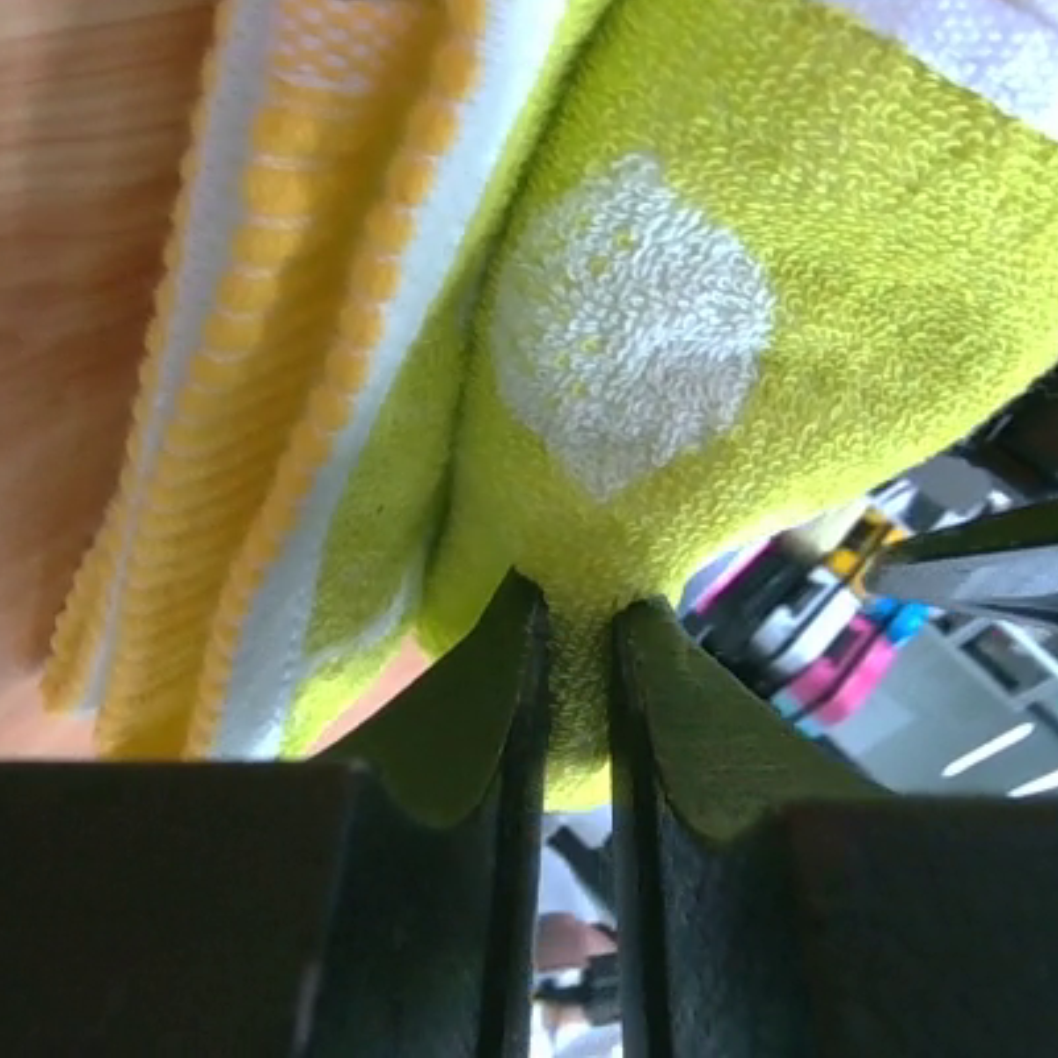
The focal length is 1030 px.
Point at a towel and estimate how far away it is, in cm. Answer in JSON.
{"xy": [671, 149], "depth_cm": 9.6}
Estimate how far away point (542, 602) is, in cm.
11.8
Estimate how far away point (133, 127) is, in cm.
8.0
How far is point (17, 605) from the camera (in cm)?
11.6
